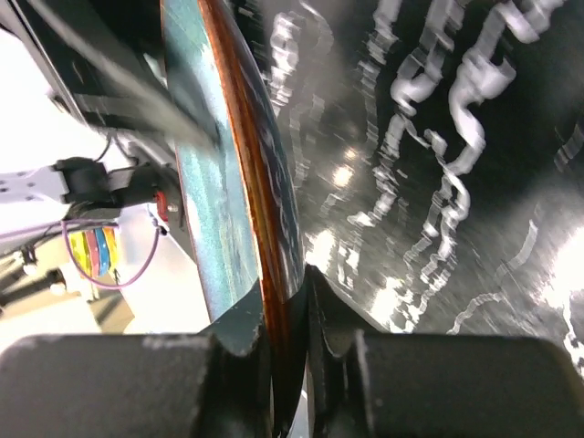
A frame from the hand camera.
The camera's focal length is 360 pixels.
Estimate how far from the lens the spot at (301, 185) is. around 13.2 in
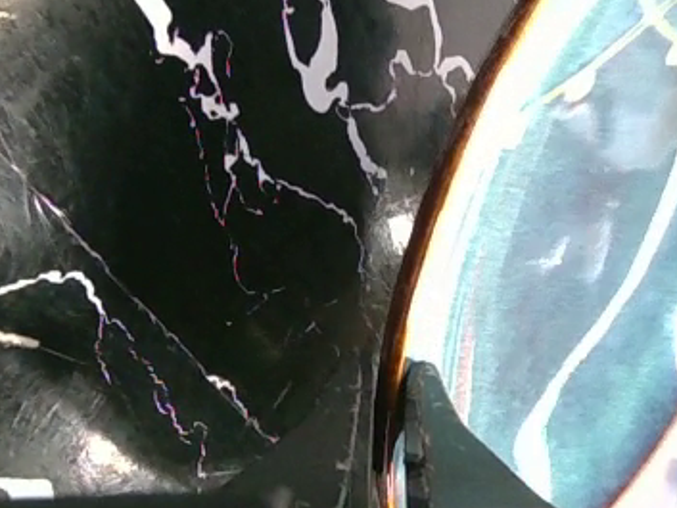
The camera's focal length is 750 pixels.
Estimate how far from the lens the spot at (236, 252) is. around 7.1 in
